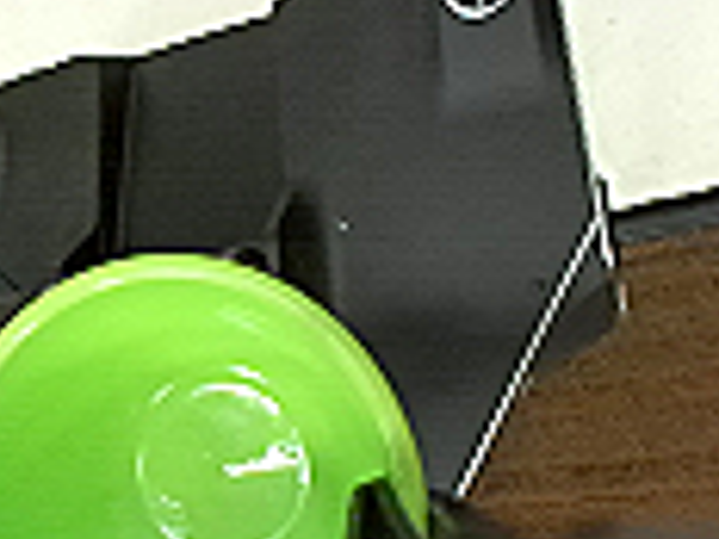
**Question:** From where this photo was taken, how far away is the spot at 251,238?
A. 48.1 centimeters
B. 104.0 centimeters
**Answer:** A

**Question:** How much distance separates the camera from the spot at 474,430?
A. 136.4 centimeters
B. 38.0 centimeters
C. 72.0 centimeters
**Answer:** B

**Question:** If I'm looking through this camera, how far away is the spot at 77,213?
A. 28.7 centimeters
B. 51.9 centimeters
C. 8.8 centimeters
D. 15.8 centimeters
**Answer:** B

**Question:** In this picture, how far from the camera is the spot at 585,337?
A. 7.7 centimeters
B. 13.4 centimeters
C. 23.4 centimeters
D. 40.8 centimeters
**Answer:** D

